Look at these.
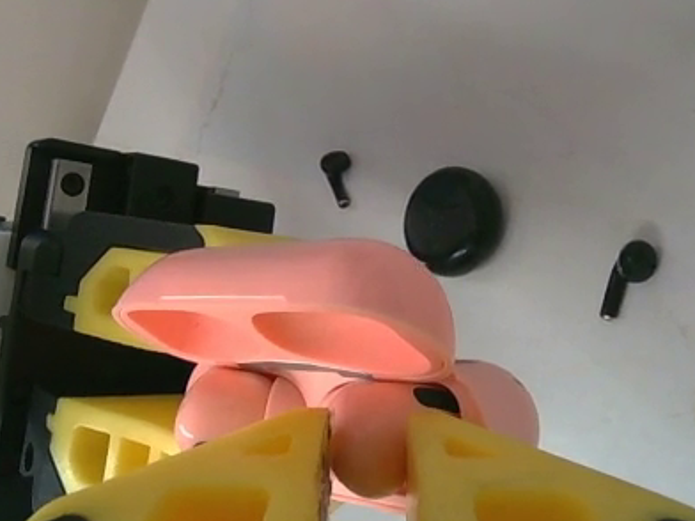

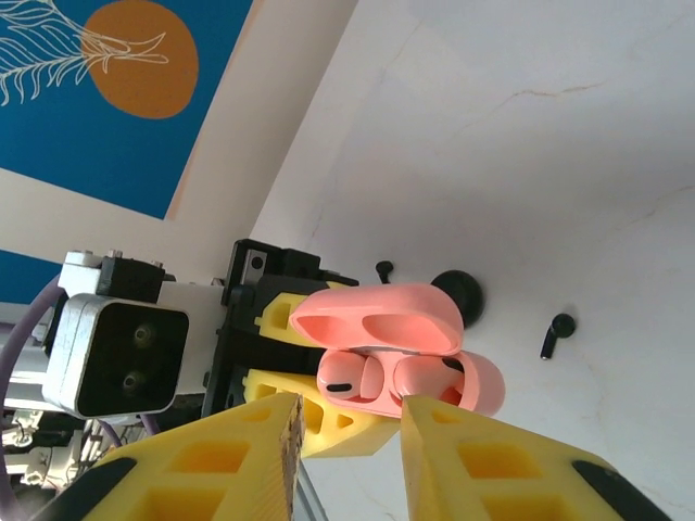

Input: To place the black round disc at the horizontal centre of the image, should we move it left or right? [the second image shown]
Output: left
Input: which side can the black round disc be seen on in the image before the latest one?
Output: right
